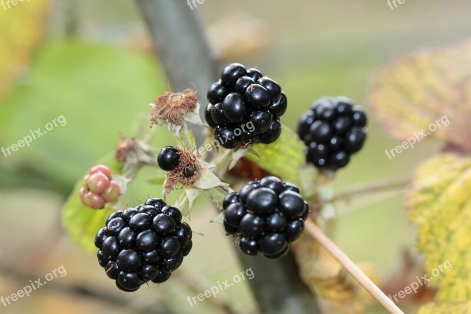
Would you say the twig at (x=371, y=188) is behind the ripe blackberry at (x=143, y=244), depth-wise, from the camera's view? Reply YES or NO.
YES
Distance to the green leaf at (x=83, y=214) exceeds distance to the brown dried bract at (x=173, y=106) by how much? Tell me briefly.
Roughly 2.5 centimetres farther from the camera.
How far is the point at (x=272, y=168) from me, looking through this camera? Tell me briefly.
The depth is 16.6 centimetres.
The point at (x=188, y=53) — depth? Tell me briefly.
That's 18.9 centimetres.
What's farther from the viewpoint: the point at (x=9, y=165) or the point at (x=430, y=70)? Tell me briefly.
The point at (x=9, y=165), it's more distant.
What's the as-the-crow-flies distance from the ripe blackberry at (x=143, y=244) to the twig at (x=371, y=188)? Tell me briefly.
Just about 6.9 centimetres.
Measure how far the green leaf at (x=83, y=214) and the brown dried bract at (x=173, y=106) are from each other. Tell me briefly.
Roughly 4.1 centimetres in a straight line.
